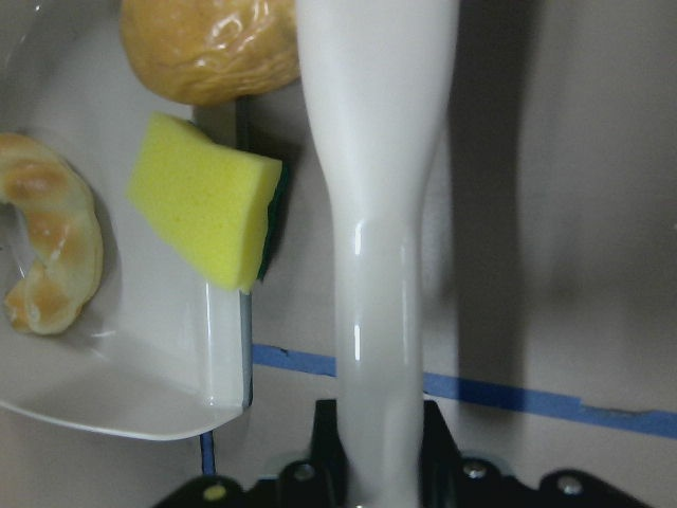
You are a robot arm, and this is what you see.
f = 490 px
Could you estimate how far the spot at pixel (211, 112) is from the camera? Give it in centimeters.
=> 21.8 centimeters
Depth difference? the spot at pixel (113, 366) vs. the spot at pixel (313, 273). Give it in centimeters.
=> 5.9 centimeters
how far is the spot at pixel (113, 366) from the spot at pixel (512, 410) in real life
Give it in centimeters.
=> 21.2 centimeters
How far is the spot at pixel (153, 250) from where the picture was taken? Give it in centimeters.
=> 25.2 centimeters
